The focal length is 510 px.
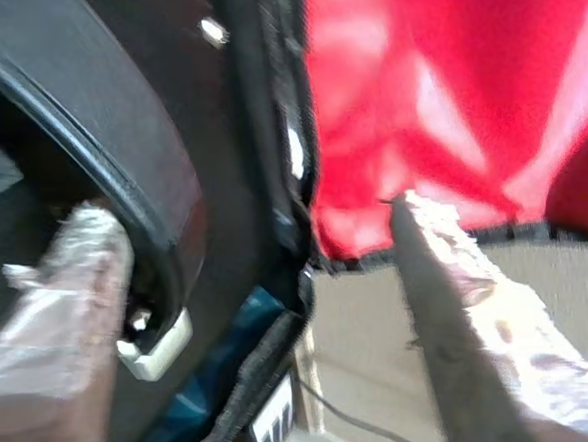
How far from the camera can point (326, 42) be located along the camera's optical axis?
0.211m

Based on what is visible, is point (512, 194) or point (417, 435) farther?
point (417, 435)

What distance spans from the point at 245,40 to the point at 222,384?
6.19 inches

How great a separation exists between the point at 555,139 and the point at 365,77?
0.091 m

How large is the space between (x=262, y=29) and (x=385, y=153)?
8.8 cm

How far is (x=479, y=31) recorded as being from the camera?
0.693 ft

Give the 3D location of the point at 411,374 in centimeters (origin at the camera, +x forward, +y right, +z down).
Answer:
(51.4, 11.2, 15.0)

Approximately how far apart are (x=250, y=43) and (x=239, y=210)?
0.073 metres

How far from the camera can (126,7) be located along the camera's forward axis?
6.05 inches

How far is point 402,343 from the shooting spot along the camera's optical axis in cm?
48.5

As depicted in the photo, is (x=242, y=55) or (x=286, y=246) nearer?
(x=242, y=55)

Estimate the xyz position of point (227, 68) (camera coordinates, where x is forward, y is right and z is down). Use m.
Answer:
(0.197, -0.026, -0.058)

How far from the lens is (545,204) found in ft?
0.909

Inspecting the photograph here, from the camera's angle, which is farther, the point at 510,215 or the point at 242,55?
the point at 510,215

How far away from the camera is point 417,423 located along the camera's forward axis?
586 millimetres

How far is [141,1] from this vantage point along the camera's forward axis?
15.7 cm

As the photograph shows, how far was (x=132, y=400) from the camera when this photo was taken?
20.0cm
